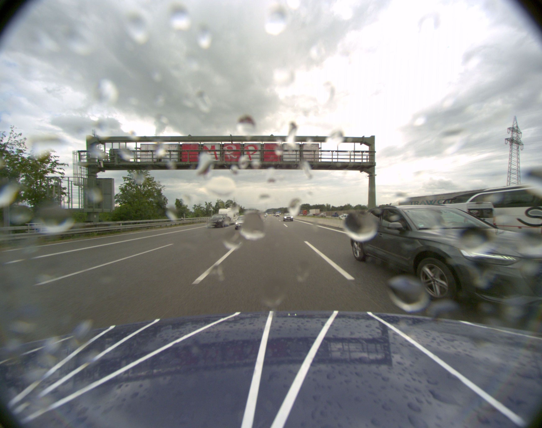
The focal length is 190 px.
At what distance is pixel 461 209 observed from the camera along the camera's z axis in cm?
1347

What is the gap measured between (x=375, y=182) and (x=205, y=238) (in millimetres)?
14976

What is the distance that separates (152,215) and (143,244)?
3754 centimetres

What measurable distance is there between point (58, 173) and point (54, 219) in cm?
680

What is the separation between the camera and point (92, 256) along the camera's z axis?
8.31 meters

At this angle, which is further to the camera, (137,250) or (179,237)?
(179,237)

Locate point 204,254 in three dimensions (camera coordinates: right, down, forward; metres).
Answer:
(-2.86, 1.63, 8.10)

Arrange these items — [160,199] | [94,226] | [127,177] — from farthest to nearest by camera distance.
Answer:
[160,199] > [127,177] > [94,226]

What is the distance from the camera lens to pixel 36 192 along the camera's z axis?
23756mm

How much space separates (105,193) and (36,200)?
50.8 feet

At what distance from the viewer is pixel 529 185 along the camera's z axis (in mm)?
12521

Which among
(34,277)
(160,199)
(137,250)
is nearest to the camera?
(34,277)

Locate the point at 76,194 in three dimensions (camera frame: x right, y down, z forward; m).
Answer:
(-17.51, -1.98, 17.06)

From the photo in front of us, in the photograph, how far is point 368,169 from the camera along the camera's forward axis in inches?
658

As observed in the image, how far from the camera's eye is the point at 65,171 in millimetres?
26449

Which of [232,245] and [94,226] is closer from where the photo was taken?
[232,245]

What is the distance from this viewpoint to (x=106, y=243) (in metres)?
12.0

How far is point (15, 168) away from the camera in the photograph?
1085 inches

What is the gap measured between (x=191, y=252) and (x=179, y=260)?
1.43 meters

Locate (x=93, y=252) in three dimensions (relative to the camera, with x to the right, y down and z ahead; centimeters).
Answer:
(-868, 176, 927)

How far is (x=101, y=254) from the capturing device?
28.9 feet

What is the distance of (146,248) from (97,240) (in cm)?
724

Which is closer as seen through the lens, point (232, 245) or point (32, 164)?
point (232, 245)
